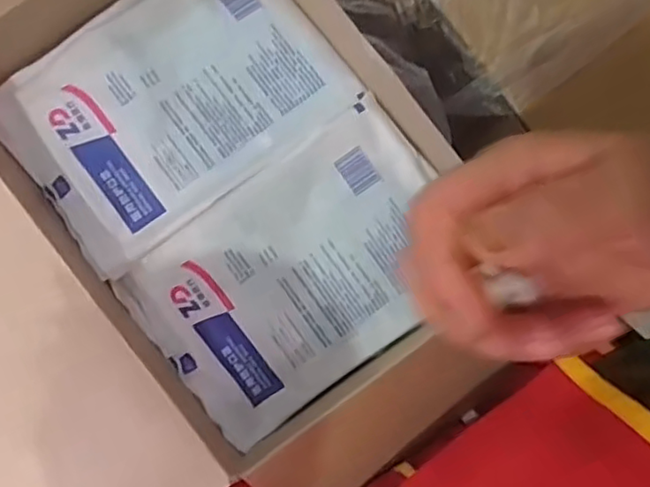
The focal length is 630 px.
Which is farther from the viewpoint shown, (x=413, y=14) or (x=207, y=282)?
(x=413, y=14)

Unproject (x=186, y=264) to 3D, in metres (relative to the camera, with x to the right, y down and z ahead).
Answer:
(-0.081, 0.012, 0.365)

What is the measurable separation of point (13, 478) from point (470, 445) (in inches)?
10.22

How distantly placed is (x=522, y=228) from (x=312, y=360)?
21.9 cm

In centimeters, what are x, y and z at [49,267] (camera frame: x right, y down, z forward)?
(-13.8, 1.2, 31.4)

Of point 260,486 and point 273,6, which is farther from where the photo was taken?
point 273,6

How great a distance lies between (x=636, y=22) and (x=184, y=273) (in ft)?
1.328

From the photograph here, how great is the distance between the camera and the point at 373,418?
327 millimetres

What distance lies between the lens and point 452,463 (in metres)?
0.303

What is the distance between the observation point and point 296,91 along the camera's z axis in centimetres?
37.7

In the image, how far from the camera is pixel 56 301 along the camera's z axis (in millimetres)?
318

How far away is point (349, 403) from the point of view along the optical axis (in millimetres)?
320

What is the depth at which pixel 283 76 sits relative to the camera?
378 mm

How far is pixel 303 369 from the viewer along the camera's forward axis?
37.2 cm

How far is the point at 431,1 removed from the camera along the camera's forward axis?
0.534 meters

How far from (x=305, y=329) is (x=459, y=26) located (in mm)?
310

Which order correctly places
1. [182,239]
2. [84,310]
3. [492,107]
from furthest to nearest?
[492,107] > [182,239] > [84,310]

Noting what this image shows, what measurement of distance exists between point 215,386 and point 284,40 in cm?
21.1

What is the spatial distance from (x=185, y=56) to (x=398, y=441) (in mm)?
255

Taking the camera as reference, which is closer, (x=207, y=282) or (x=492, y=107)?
(x=207, y=282)

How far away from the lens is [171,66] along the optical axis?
1.221 ft

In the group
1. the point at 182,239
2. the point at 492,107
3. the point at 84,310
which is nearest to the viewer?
the point at 84,310

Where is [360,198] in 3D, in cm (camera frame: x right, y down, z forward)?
(2.1, -2.7, 37.1)
